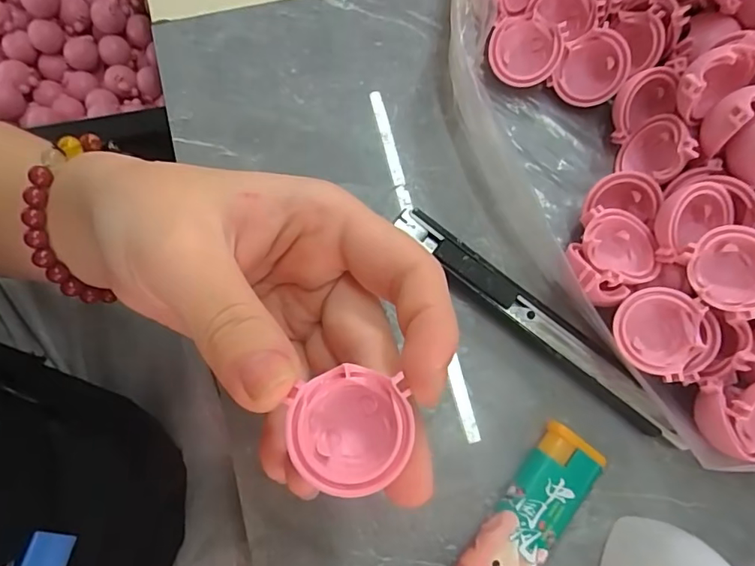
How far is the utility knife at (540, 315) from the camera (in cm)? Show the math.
Edges: (400, 213), (685, 446)
Real span across the view ≈ 14.1 cm
Apparent span = √((685 − 400)² + (446 − 213)²) = 368 px
Focal length ≈ 500 px
Distance = focal length × real span / apparent span = 500 × 14.1 / 368 = 19.2 cm
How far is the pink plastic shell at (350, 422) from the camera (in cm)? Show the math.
Edges: (349, 363), (349, 497)
Real span across the view ≈ 3.2 cm
Apparent span = 497 − 363 = 134 px
Distance = focal length × real span / apparent span = 500 × 3.2 / 134 = 11.9 cm
